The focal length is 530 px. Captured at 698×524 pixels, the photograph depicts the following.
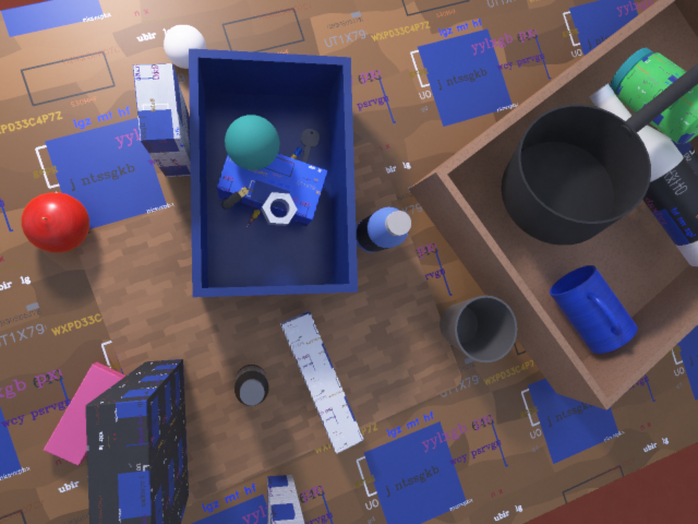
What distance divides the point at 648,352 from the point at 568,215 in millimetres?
225

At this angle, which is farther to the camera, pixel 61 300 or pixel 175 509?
pixel 61 300

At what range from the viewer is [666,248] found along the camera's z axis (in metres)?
0.897

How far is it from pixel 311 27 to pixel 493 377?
60.0 cm

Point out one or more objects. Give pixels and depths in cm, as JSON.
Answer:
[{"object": "block", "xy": [74, 415], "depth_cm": 68.8}, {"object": "pot", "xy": [582, 168], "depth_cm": 78.8}, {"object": "bottle", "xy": [251, 385], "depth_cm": 66.1}, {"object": "key", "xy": [309, 141], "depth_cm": 78.4}]

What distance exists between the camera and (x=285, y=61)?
2.189 ft

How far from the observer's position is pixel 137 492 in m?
0.459

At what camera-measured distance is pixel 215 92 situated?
0.762m

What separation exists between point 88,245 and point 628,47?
0.909m

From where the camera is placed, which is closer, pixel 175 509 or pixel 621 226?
pixel 175 509

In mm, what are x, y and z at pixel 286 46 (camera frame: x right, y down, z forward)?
(-93, -320, 793)

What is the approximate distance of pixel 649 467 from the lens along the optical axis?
72.76 inches

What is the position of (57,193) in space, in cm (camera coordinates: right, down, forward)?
(-36.7, -8.6, 67.3)

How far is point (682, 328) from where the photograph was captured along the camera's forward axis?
76.2cm

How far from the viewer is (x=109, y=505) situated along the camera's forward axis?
1.491 ft

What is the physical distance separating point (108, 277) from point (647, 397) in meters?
0.856

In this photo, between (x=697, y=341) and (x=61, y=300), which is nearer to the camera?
(x=61, y=300)

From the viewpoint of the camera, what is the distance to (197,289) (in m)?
0.633
